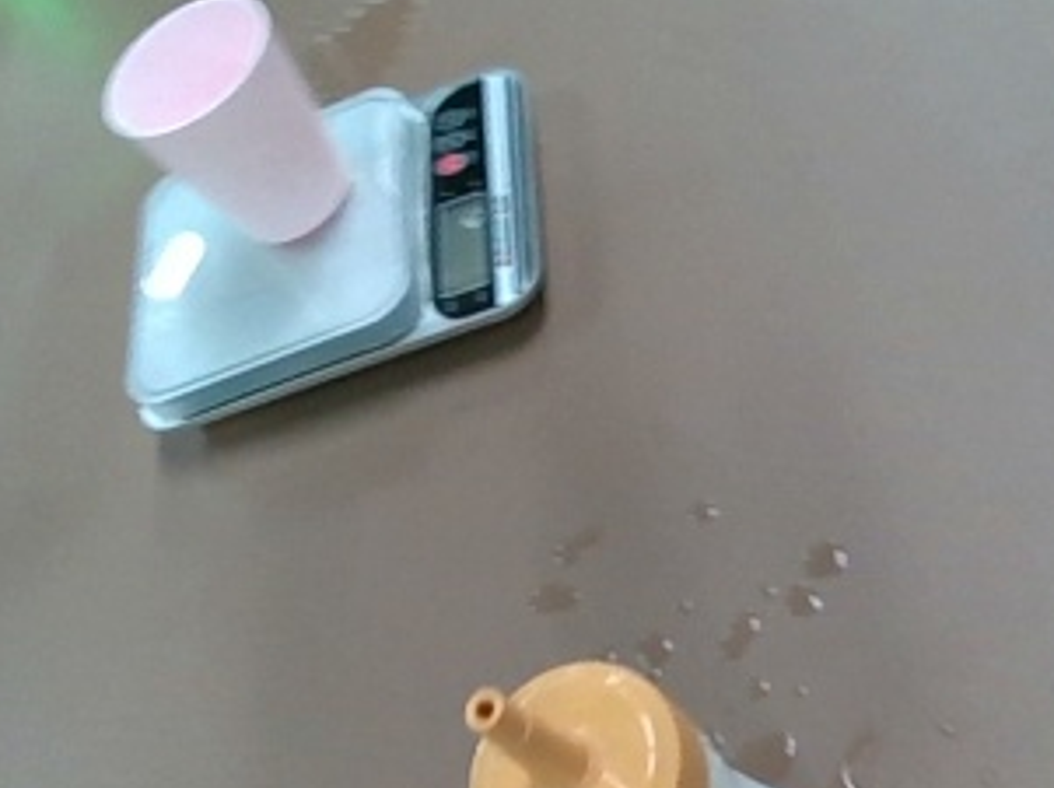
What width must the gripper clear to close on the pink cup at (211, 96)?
6.5 centimetres
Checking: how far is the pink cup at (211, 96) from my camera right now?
53.5 centimetres
